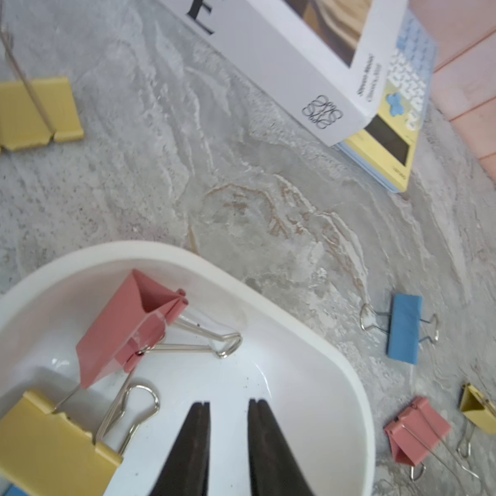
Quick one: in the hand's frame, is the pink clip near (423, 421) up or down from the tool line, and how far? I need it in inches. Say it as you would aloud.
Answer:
Down five inches.
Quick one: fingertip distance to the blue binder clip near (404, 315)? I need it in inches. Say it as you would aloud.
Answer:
Seven inches.
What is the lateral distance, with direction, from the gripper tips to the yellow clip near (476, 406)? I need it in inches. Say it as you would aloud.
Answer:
Right nine inches.
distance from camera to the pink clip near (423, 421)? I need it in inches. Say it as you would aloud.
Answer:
Nine inches.
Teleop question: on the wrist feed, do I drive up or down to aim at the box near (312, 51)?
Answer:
Up.
